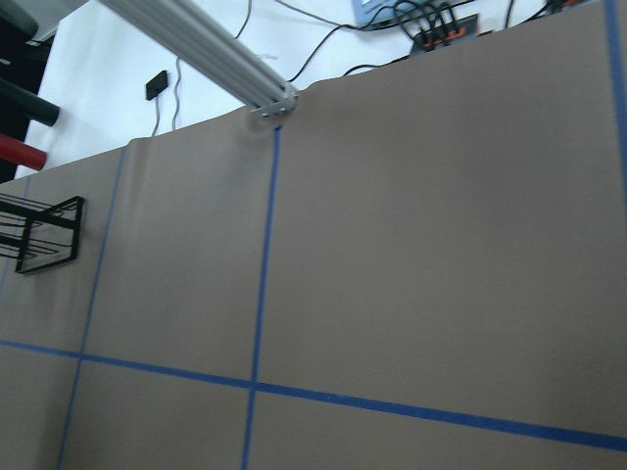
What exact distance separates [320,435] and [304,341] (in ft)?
0.332

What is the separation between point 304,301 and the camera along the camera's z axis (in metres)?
0.538

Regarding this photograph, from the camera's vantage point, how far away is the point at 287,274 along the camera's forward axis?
1.850ft

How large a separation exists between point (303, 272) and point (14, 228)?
0.880m

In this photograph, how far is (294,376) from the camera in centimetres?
51.9

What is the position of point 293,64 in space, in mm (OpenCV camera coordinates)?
(-37, -309, 824)

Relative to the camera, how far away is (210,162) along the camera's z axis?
712 mm

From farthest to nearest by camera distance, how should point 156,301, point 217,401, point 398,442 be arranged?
point 156,301 > point 217,401 > point 398,442

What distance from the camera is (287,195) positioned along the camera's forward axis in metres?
0.599

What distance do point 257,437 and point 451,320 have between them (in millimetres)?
267

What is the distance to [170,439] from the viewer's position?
605 mm

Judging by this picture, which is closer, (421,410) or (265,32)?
(421,410)

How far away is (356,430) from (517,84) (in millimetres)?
388

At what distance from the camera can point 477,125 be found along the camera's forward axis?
47.2 centimetres

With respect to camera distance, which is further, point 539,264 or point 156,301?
point 156,301

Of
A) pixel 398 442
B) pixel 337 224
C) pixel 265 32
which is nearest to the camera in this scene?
pixel 398 442

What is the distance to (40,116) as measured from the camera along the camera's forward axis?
4.390 feet

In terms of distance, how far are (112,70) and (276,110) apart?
0.838 meters

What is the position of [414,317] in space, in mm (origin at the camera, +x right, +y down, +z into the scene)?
(102, 85, 455)

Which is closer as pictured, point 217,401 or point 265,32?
point 217,401

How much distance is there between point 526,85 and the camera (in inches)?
17.84

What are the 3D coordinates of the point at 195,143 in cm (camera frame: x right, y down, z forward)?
(-19.6, -14.9, 74.8)

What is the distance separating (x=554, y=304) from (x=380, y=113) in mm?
290
